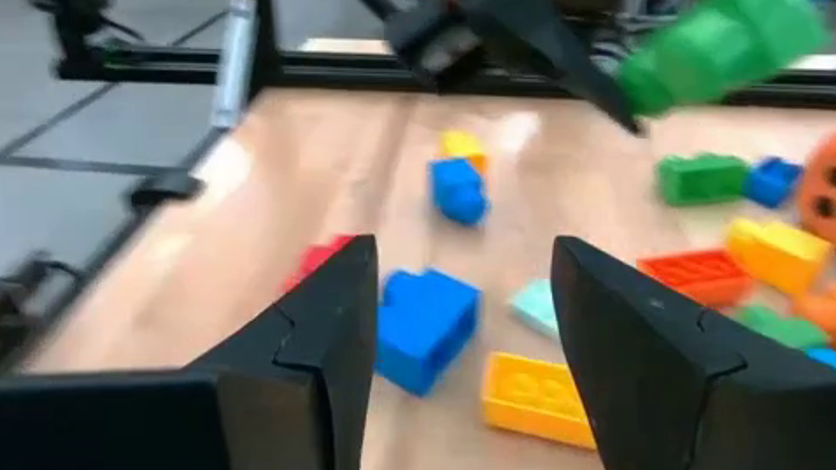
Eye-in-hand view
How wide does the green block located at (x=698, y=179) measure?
roughly 4.0 centimeters

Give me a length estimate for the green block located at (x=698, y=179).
roughly 6.8 centimeters

